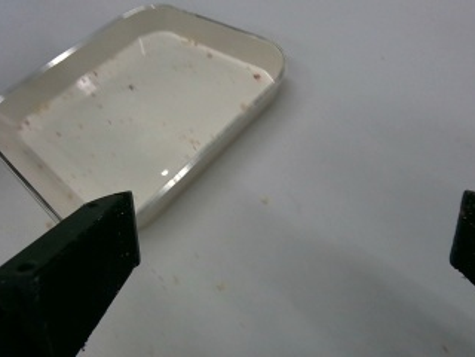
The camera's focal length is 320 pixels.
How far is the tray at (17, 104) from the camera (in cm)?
19.3
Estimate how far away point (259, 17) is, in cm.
24.7
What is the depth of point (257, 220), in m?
0.151
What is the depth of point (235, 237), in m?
0.148
